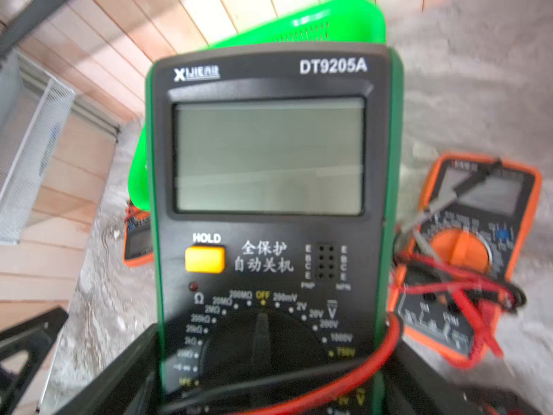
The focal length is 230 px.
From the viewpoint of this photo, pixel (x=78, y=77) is 51.7 cm away.
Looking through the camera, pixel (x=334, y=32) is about 30.8 cm away.
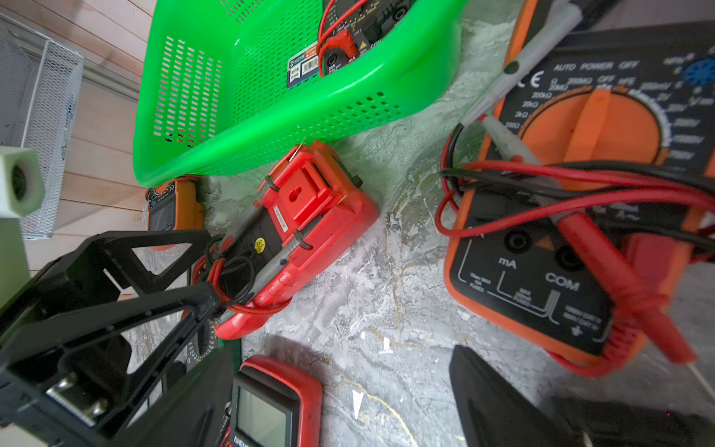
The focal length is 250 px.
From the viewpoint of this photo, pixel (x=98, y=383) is 12.0 cm away.
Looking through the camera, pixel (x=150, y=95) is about 31.6 cm away.
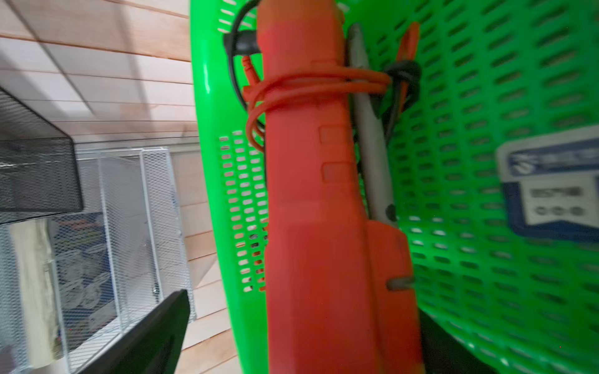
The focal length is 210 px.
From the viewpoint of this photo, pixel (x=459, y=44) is 9.4 cm away.
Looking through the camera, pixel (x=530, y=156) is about 7.9 cm away.
